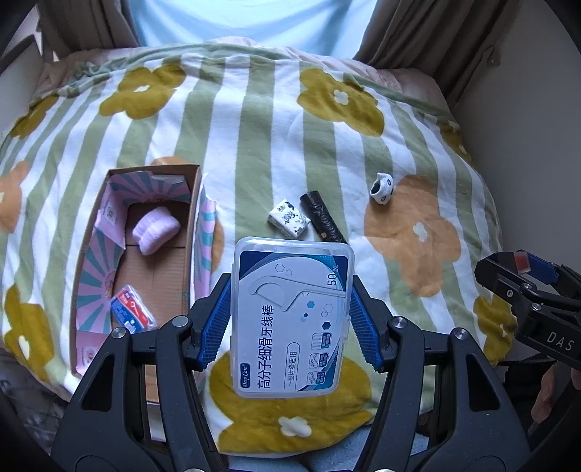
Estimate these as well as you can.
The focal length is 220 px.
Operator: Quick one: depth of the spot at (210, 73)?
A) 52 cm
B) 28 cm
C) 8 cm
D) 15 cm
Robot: A
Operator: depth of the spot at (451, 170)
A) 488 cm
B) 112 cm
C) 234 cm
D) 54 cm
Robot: D
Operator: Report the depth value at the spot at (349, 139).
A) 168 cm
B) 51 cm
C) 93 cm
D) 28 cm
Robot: B
